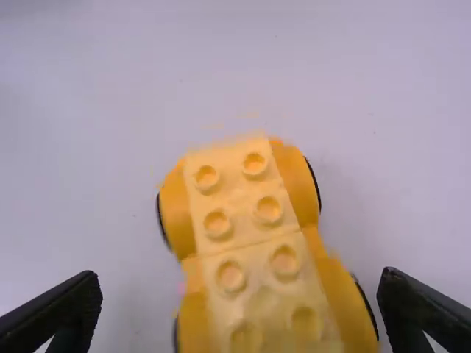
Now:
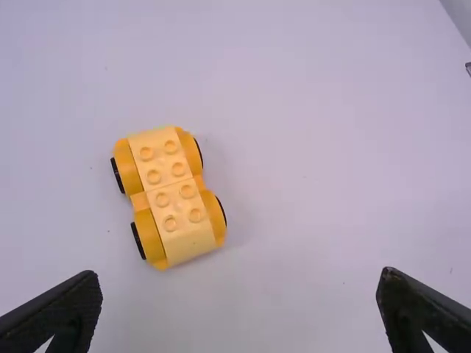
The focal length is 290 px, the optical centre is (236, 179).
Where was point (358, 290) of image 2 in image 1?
out of view
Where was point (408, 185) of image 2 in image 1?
out of view
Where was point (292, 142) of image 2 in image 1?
out of view
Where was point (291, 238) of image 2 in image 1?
out of view
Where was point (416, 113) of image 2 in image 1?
out of view
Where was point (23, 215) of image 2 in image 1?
[38, 278]
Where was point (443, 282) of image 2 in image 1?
out of view
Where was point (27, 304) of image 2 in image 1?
on the gripper
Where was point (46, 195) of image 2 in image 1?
[74, 249]
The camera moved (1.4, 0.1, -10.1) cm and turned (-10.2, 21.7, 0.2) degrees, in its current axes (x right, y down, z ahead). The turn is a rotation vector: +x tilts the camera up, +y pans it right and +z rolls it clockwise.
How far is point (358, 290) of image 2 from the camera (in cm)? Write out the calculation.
Match in image 1: out of view, so can't triangulate
Depth by eye ~ 23.5 cm
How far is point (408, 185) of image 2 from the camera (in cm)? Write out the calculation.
Match in image 1: out of view, so can't triangulate
Depth by eye ~ 27.9 cm
